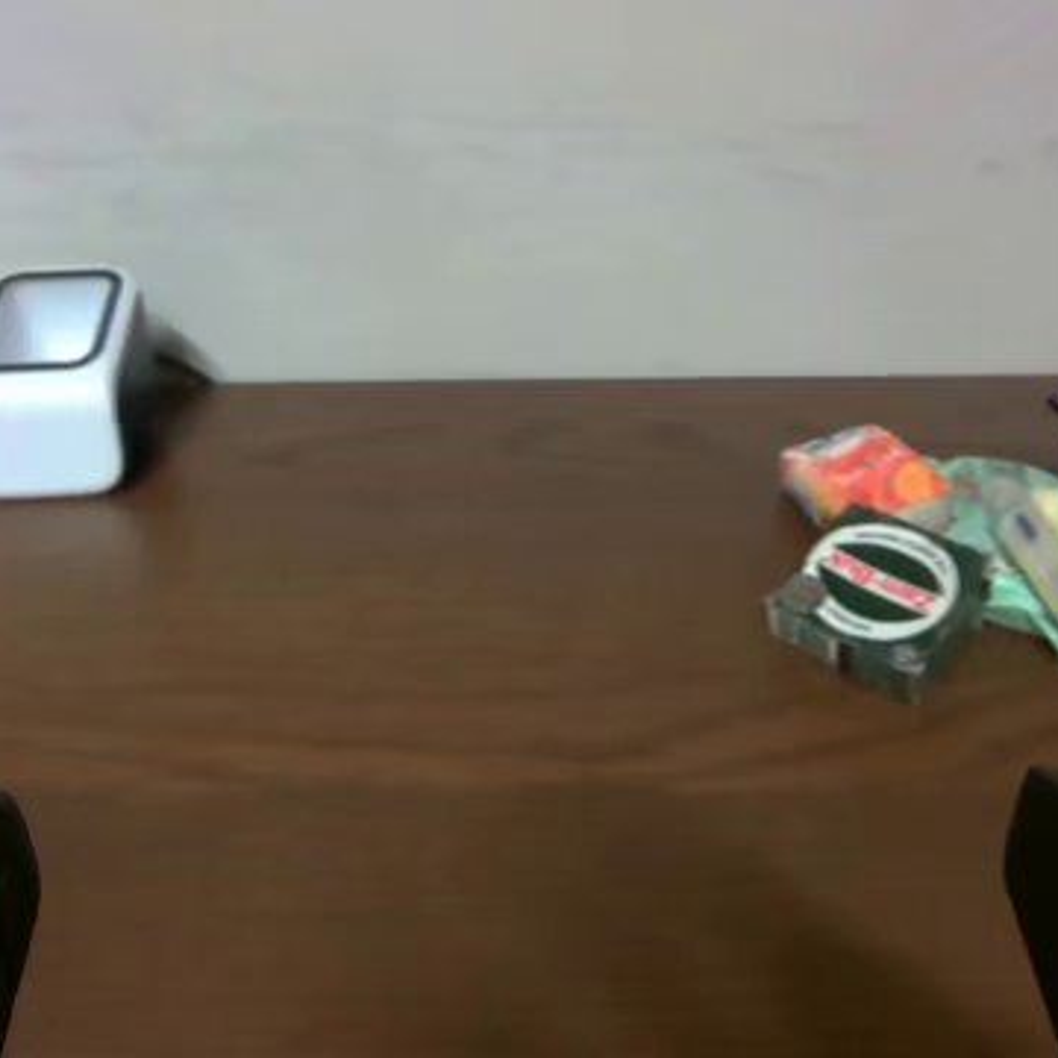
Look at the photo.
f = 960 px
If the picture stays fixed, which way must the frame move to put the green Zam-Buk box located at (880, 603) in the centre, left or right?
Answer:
right
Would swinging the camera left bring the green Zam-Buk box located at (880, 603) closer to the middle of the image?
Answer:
no
